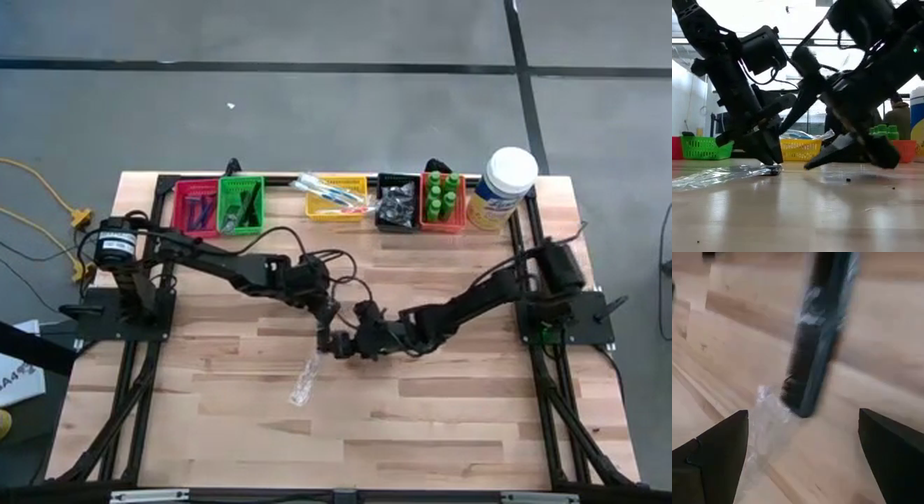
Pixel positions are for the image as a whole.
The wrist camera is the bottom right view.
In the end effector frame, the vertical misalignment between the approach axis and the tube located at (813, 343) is 1 inch up.
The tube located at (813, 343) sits 5 inches from the camera.
